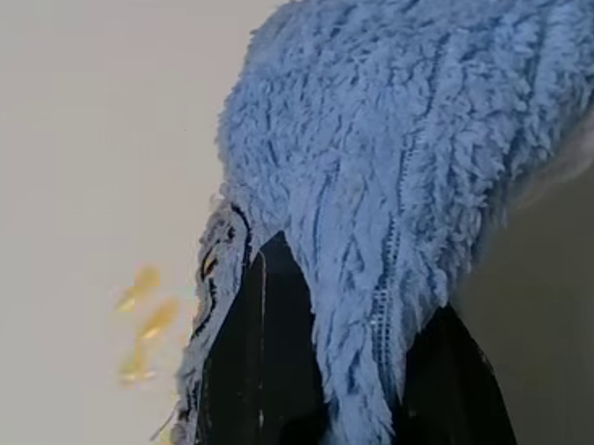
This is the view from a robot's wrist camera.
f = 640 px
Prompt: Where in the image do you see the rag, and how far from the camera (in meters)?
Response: (420, 178), 0.087 m

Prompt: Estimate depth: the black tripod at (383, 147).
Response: Not in this picture

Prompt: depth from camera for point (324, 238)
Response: 0.091 m

